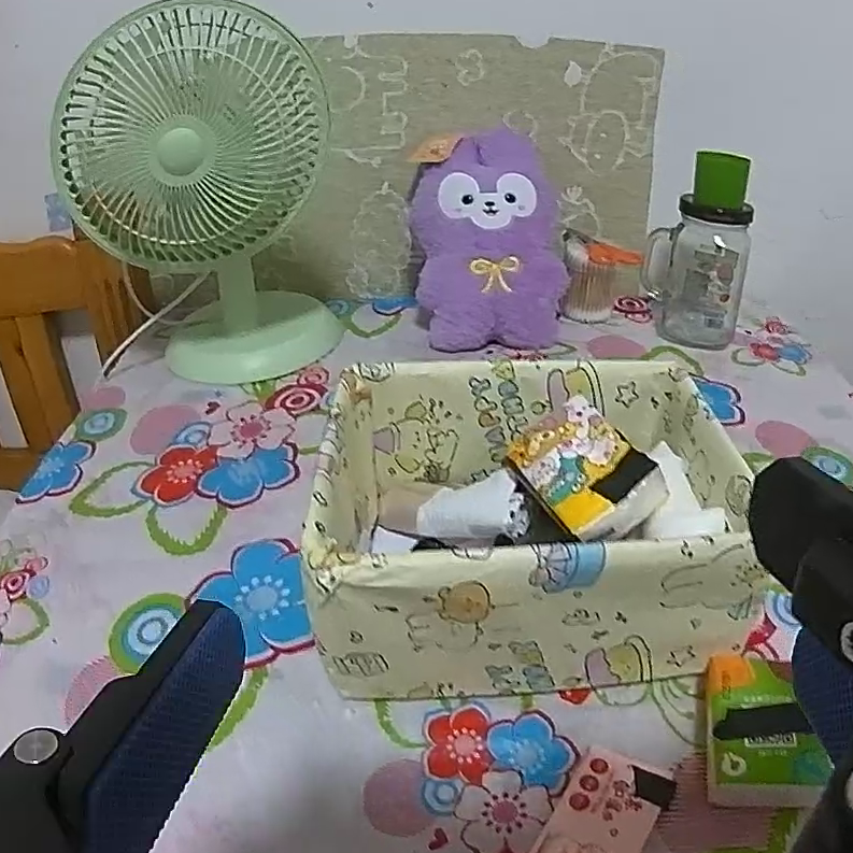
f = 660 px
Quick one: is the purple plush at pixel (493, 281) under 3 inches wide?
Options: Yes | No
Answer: No
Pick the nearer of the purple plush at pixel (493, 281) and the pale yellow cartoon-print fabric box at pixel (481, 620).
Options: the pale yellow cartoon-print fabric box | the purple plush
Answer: the pale yellow cartoon-print fabric box
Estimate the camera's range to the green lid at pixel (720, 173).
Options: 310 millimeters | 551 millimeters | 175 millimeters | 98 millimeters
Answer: 551 millimeters
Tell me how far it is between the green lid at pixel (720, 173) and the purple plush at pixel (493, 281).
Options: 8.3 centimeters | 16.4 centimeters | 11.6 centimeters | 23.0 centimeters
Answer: 23.0 centimeters
